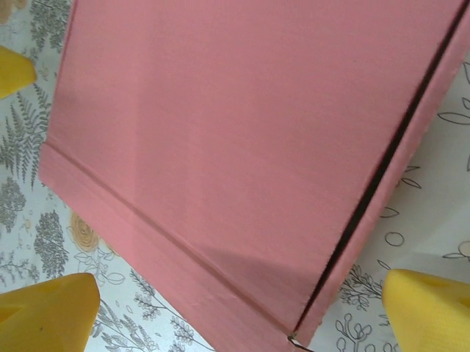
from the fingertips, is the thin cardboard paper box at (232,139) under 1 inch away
No
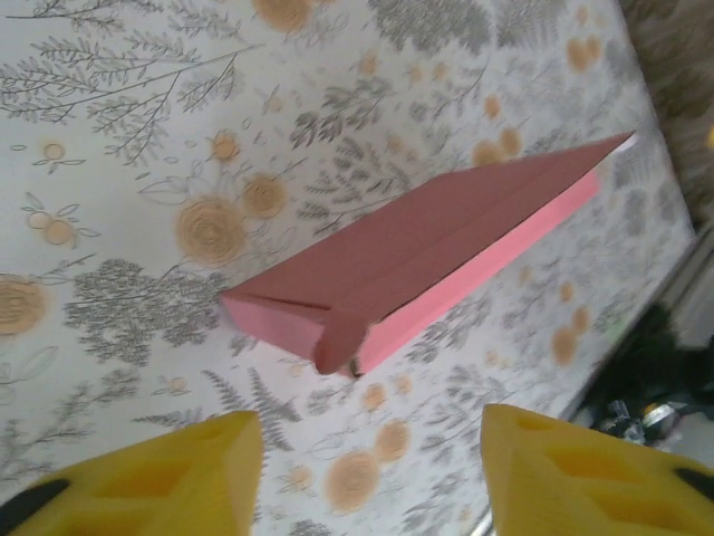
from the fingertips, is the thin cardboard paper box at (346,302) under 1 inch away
No
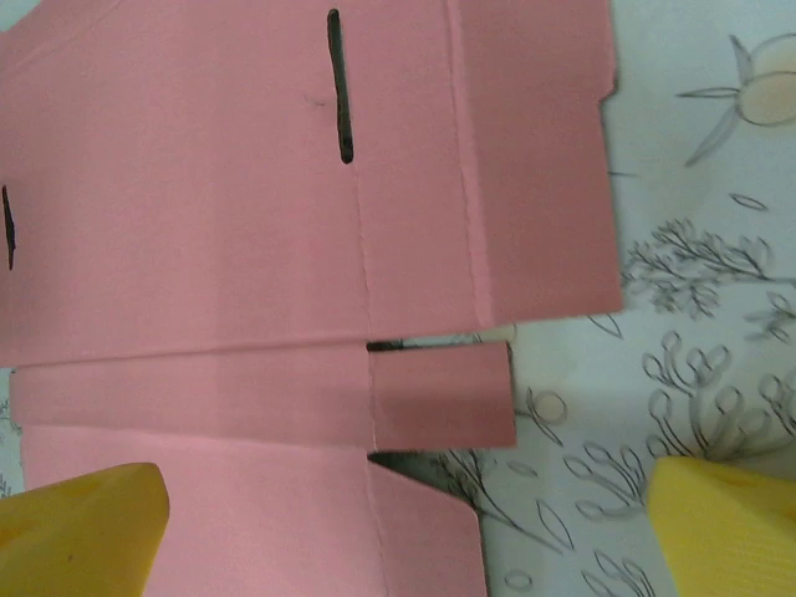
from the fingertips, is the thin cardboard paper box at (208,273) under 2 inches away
No
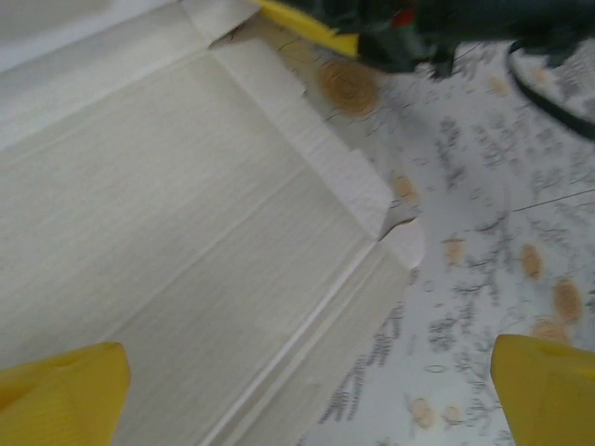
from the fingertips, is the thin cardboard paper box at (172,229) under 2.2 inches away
No
